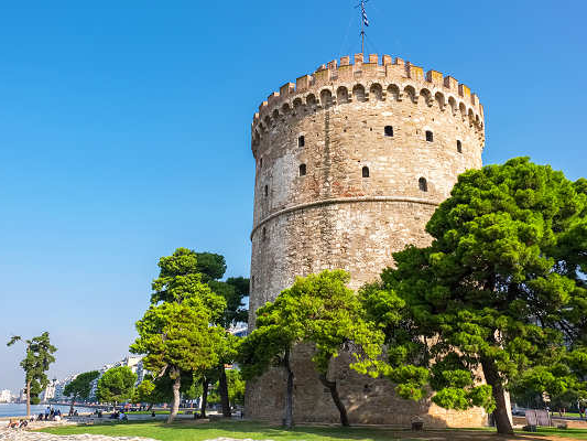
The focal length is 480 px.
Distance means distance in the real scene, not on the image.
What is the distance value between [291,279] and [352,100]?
26.5ft

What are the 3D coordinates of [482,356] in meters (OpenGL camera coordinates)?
(4.62, -3.32, -11.75)

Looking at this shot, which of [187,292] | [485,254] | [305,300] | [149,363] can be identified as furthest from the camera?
[187,292]

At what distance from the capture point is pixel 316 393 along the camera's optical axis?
17707 mm

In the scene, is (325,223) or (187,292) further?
(187,292)

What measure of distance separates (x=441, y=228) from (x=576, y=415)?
92.6 feet

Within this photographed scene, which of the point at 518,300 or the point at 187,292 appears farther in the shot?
the point at 187,292

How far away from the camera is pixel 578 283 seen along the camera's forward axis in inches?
469

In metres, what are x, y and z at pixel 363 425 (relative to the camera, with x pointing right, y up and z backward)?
(2.43, -7.05, -16.62)

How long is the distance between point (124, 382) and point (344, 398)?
4986 centimetres

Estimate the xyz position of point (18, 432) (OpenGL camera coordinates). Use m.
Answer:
(-11.10, -8.55, -19.37)

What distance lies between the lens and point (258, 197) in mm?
23807

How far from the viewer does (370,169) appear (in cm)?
1985

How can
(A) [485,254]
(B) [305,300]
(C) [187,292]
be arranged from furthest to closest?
(C) [187,292]
(B) [305,300]
(A) [485,254]

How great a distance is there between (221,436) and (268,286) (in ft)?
26.9

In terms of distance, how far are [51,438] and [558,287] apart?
15337 mm

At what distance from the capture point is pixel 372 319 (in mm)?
13578

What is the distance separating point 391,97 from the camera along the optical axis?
20.7 meters

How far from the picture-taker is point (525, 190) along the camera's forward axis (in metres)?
12.7

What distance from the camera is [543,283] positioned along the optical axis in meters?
11.2

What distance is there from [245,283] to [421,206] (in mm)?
13035

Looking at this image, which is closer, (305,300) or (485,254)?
(485,254)

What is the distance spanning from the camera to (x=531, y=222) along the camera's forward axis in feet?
39.1
